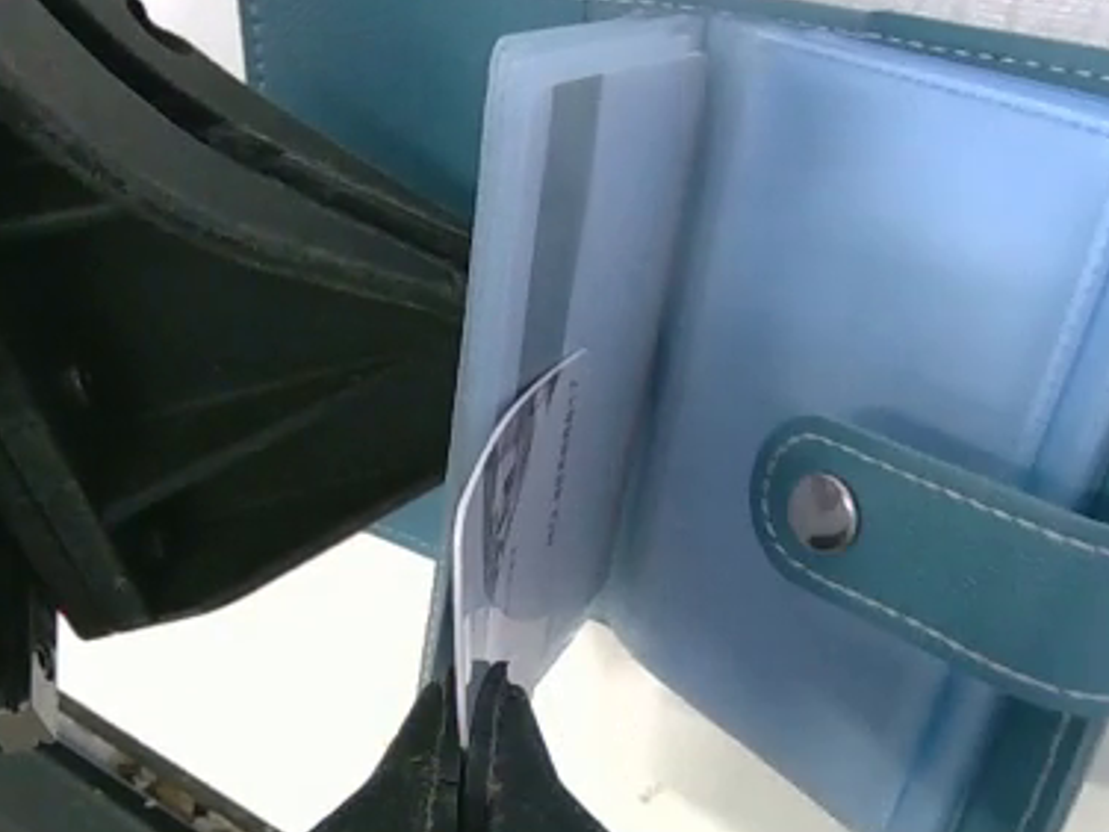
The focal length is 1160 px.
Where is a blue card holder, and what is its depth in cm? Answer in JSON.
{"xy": [1024, 562], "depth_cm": 12.0}
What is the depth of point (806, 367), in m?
0.140
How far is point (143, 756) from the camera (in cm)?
32.6
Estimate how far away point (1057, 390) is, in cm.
12.2
